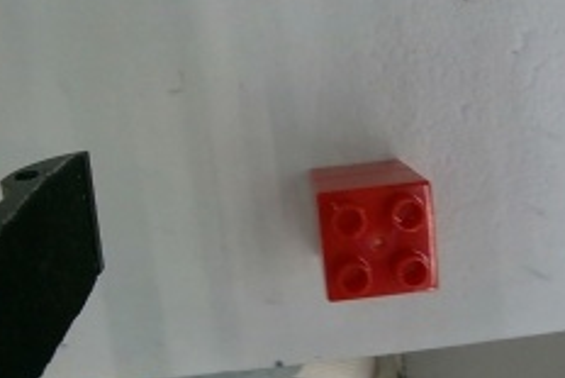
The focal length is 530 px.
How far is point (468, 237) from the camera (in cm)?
18.8
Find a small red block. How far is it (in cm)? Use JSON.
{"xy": [373, 193], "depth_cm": 14.4}
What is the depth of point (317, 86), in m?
0.180
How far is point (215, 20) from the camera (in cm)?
17.7
